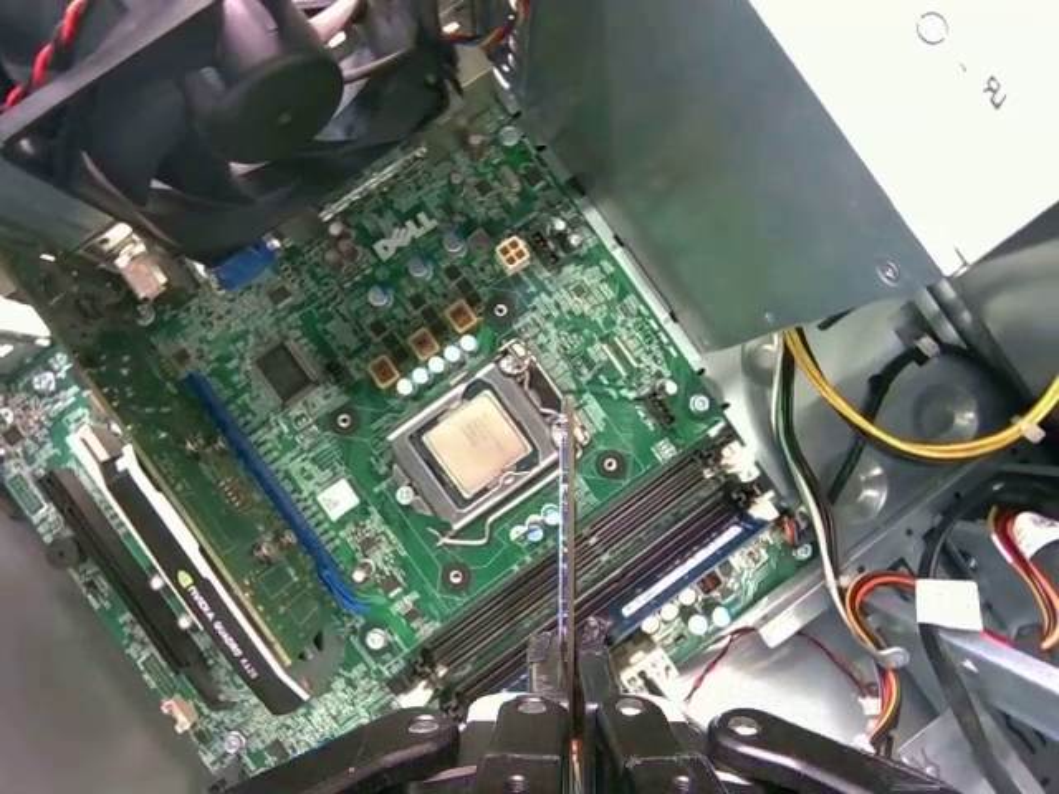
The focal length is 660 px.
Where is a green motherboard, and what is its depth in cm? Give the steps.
Location: (361, 397)
Endpoints: (55, 555), (679, 349)
Span in the image = √((679 − 55)² + (555 − 349)²) = 657 px
Physical span ≈ 25.1 cm
Depth = focal length × physical span ÷ span in the image = 660 × 25.1 ÷ 657 = 25.2 cm
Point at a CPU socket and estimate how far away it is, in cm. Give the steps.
Location: (480, 445)
Endpoints: (416, 492), (555, 388)
Span in the image = √((555 − 416)² + (492 − 388)²) = 174 px
Physical span ≈ 6.7 cm
Depth = focal length × physical span ÷ span in the image = 660 × 6.7 ÷ 174 = 25.4 cm
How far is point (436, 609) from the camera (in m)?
0.257
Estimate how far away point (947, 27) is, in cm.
12.5
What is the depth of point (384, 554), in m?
0.257
